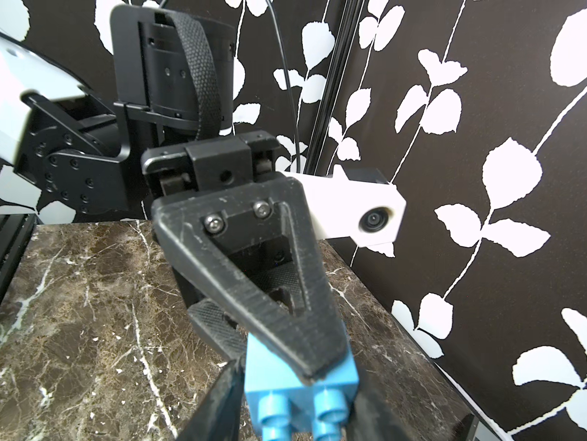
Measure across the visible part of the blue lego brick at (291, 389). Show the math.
Physical span ≈ 3.3 cm
Edges: (244, 386), (355, 395)
Apparent span = √((355 − 244)² + (395 − 386)²) = 111 px
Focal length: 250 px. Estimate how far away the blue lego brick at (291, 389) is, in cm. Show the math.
Distance = focal length × physical span ÷ apparent span = 250 × 3.3 ÷ 111 = 7.4 cm
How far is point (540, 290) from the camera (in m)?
0.39
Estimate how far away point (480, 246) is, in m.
0.45
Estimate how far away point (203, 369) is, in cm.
39.5
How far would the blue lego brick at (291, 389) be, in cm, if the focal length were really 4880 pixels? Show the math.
Distance = focal length × physical span ÷ apparent span = 4880 × 3.3 ÷ 111 = 145.1 cm
